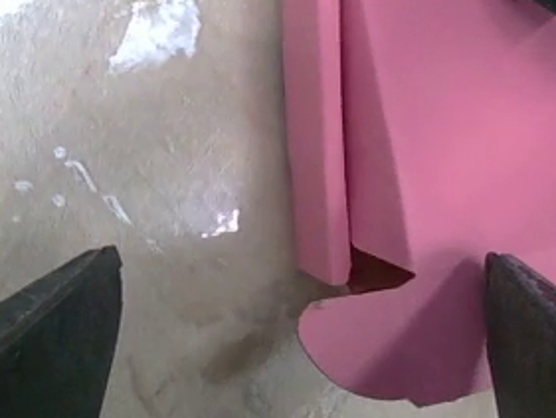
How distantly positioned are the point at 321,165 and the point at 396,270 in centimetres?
2.7

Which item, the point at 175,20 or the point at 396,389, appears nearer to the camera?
the point at 396,389

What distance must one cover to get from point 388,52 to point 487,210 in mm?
39

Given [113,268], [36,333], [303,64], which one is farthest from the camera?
[303,64]

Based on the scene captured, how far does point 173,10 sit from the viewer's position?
0.575 ft

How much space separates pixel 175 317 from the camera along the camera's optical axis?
178 millimetres

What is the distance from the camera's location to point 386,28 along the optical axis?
159mm

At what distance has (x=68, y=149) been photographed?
167 mm

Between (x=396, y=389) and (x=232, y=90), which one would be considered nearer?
(x=396, y=389)

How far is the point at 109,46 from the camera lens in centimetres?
17.0

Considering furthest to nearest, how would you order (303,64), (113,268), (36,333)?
(303,64), (113,268), (36,333)

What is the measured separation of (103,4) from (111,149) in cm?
3.2

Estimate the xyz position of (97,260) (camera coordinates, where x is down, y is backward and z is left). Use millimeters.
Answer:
(9, -140, 31)

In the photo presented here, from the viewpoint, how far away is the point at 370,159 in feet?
0.53

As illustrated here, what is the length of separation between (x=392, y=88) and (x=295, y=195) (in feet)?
0.12

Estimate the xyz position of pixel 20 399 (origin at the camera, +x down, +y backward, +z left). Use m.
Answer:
(0.024, -0.105, 0.033)

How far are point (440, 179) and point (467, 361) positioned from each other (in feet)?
0.12

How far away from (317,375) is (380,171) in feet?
0.20

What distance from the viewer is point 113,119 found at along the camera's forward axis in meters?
0.17

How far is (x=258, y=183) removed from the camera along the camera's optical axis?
0.606 ft

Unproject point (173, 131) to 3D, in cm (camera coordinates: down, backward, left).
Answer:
(-1.8, -17.6, 2.4)

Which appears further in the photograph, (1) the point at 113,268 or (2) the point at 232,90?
(2) the point at 232,90

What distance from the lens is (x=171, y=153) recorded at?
17.6 cm
